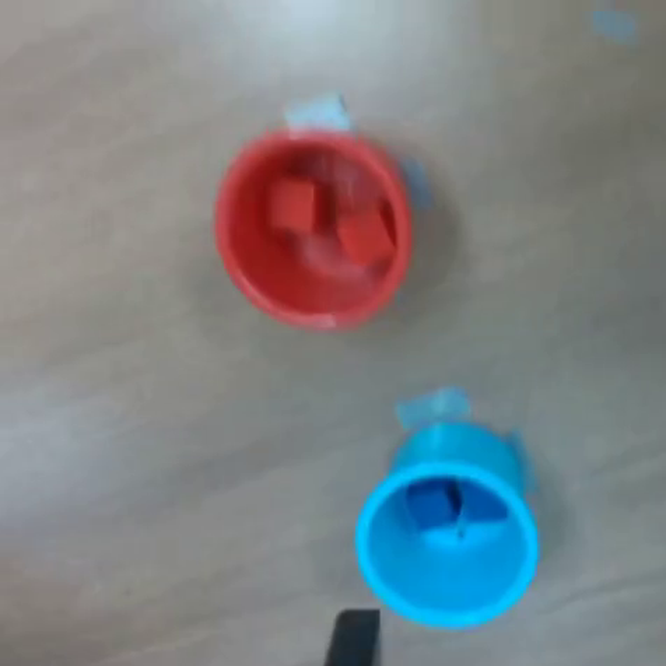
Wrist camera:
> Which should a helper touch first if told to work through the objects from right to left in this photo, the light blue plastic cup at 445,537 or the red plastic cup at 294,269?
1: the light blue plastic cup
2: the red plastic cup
1
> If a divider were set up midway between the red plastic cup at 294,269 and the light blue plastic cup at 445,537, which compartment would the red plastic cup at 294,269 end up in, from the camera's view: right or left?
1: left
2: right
1
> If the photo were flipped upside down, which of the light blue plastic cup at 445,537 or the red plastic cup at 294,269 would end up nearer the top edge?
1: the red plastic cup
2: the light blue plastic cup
2
